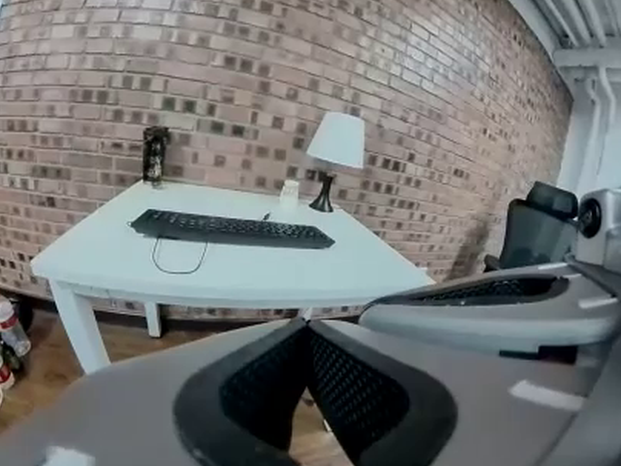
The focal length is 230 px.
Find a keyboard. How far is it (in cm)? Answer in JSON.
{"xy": [231, 229], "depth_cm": 50.2}
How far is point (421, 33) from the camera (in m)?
0.89
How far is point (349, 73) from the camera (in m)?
0.87
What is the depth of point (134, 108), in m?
0.69
